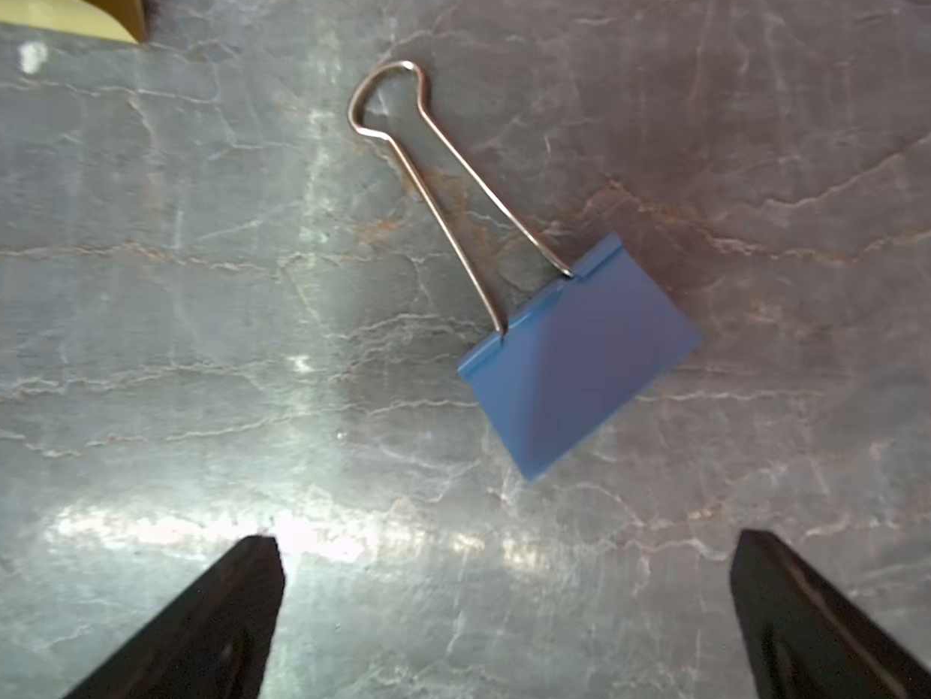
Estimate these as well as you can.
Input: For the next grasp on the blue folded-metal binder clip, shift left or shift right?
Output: right
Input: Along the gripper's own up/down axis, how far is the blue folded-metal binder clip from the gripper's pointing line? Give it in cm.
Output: 1.5 up
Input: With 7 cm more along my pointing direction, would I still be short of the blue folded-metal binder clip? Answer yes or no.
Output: No.
